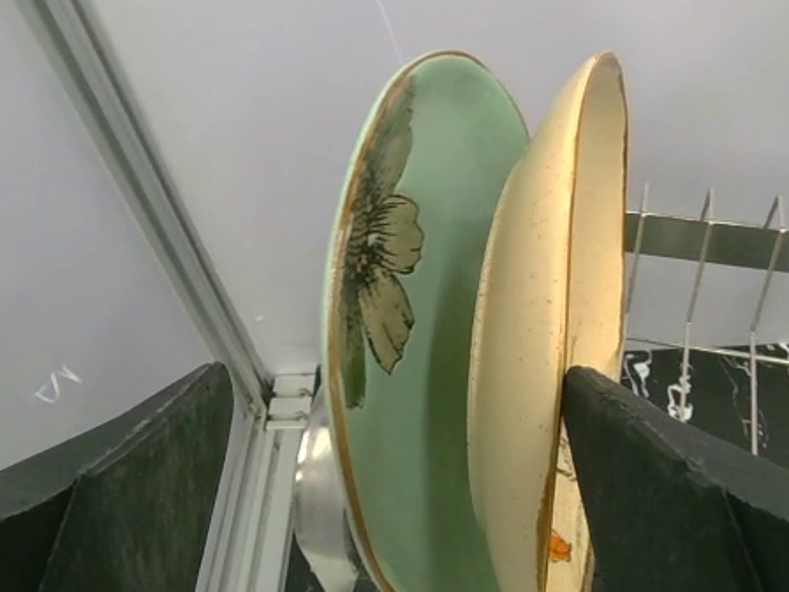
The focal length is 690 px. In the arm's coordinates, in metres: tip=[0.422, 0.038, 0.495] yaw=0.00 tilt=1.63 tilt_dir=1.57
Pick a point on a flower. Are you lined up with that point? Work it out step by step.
Flower: at (386, 236)
Where the gripper would land, going straight down: (438, 554)
Error right in the image ≈ -0.009 m
Error up in the image ≈ 0.073 m
Image right, in the arm's axes = (cos(yaw), sin(yaw)) = (cos(0.00), sin(0.00)) = (1.000, 0.000)
Image up, in the arm's axes = (-sin(yaw), cos(yaw)) = (0.000, 1.000)
Move = error right * image right + error up * image up = -0.009 * (1.000, 0.000) + 0.073 * (0.000, 1.000) = (-0.009, 0.073) m
New position = tip + move = (0.422, 0.038) + (-0.009, 0.073) = (0.413, 0.111) m
Distance to move = sqrt((-0.009)^2 + 0.073^2) = 0.074 m
Lined up (within 0.02 m)? 0.074 >= 0.02, so no
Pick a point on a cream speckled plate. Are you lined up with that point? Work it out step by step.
Cream speckled plate: at (552, 282)
Where the gripper would land, going straight down: (438, 554)
Error right in the image ≈ 0.034 m
Error up in the image ≈ 0.014 m
Image right, in the arm's axes = (cos(yaw), sin(yaw)) = (cos(0.00), sin(0.00)) = (1.000, 0.000)
Image up, in the arm's axes = (-sin(yaw), cos(yaw)) = (0.000, 1.000)
Move = error right * image right + error up * image up = 0.034 * (1.000, 0.000) + 0.014 * (0.000, 1.000) = (0.034, 0.014) m
New position = tip + move = (0.422, 0.038) + (0.034, 0.014) = (0.456, 0.052) m
Distance to move = sqrt(0.034^2 + 0.014^2) = 0.037 m
Lined up (within 0.02 m)? 0.037 >= 0.02, so no
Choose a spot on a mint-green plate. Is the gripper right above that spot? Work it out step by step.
Mint-green plate: at (441, 141)
Where the gripper would land, going straight down: (438, 554)
Error right in the image ≈ 0.010 m
Error up in the image ≈ 0.116 m
Image right, in the arm's axes = (cos(yaw), sin(yaw)) = (cos(0.00), sin(0.00)) = (1.000, 0.000)
Image up, in the arm's axes = (-sin(yaw), cos(yaw)) = (0.000, 1.000)
Move = error right * image right + error up * image up = 0.010 * (1.000, 0.000) + 0.116 * (0.000, 1.000) = (0.010, 0.116) m
New position = tip + move = (0.422, 0.038) + (0.010, 0.116) = (0.432, 0.154) m
Distance to move = sqrt(0.010^2 + 0.116^2) = 0.116 m
Lined up (within 0.02 m)? 0.116 >= 0.02, so no
